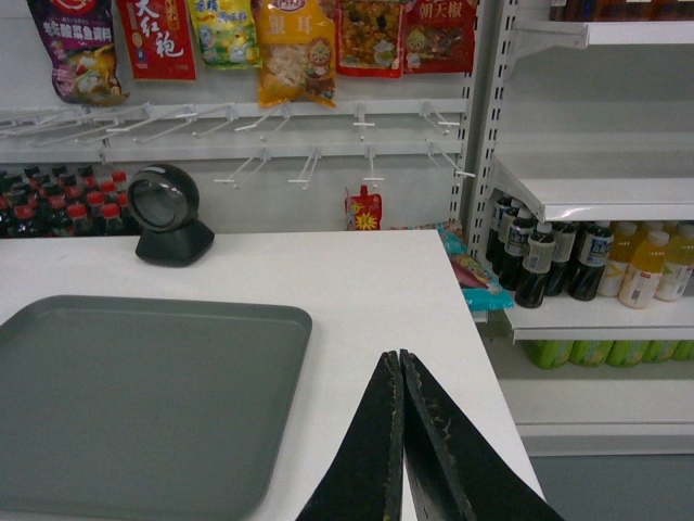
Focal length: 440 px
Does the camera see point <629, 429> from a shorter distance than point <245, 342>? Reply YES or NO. NO
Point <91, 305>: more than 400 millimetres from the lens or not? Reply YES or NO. YES
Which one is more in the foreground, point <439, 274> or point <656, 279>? Measured from the camera, the closer of point <439, 274> and point <656, 279> is point <439, 274>.
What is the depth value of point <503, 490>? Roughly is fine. The picture puts point <503, 490> at a depth of 63 millimetres.
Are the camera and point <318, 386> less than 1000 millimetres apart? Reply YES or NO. YES
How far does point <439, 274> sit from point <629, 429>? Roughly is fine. The segment joining point <629, 429> and point <439, 274> has a length of 825 millimetres.
